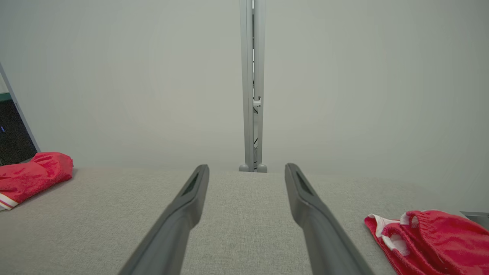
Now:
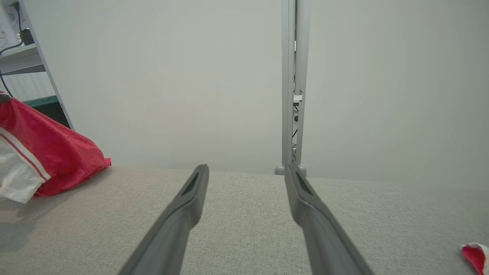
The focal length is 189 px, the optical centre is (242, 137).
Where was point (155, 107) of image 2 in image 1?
[120, 107]
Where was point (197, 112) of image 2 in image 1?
[164, 114]
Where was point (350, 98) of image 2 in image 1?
[301, 104]
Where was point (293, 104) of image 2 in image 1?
[253, 109]
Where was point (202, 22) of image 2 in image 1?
[169, 29]
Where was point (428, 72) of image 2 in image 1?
[361, 84]
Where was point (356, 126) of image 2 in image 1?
[306, 129]
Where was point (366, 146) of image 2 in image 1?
[314, 146]
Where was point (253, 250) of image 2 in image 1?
[209, 229]
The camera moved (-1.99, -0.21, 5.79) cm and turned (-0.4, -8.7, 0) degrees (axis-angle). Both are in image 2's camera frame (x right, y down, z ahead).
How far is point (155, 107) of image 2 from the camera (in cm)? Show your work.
In image 1: (120, 107)
Lens distortion: small
Without the rotation = (120, 107) rotated by (0.4, 8.7, 0) degrees = (157, 108)
Disparity in x = 157 − 155 = 2 px, too small to triangulate
Depth ≈ 71.3 cm
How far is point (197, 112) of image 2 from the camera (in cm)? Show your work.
In image 1: (164, 114)
Lens distortion: small
Without the rotation = (164, 114) rotated by (0.4, 8.7, 0) degrees = (196, 114)
Disparity in y = 114 − 112 = 2 px, too small to triangulate
Depth ≈ 67.7 cm
